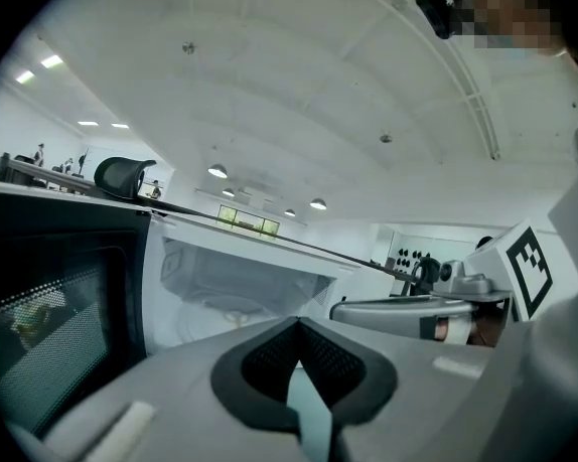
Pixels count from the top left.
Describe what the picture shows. A wide-angle view past a dark gripper shows an open microwave with its door at the left, a black-and-white marker on the right, and a large white room with ceiling lights behind.
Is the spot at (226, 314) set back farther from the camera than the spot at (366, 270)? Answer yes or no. yes
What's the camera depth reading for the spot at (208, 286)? Approximately 16.2 inches.
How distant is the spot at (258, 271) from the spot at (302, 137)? Roughly 125.6 inches.
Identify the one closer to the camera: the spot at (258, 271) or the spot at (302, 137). The spot at (258, 271) is closer to the camera.
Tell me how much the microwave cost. I can't tell what the microwave cost from a photo.
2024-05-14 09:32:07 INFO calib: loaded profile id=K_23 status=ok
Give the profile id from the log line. K_23
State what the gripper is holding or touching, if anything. The gripper doesn't appear to be holding anything, though I can't be sure whether its tips touch the pale surface beyond them.
